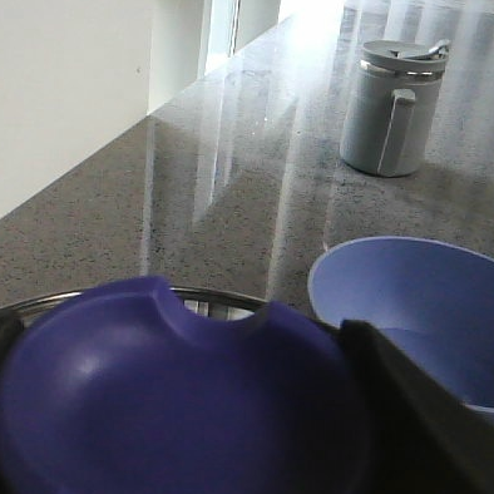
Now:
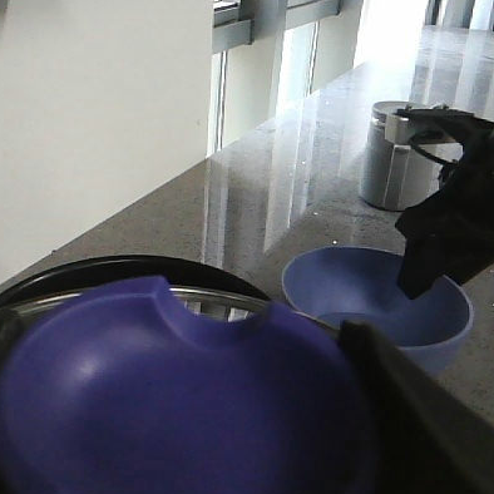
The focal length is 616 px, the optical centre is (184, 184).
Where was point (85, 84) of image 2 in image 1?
out of view
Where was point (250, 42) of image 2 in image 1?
out of view
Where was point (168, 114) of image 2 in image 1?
[103, 57]
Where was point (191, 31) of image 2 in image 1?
out of view
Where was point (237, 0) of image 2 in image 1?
out of view
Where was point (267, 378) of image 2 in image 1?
on the gripper
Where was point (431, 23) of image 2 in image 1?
out of view
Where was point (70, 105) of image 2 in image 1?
out of view
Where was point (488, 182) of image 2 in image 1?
out of view
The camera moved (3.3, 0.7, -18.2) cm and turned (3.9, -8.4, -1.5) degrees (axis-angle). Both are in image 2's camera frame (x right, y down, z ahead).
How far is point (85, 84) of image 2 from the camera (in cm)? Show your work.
In image 1: out of view, so can't triangulate
Estimated depth ≈ 62.6 cm
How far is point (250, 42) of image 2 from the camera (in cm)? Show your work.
In image 1: out of view, so can't triangulate
Estimated depth ≈ 167.6 cm
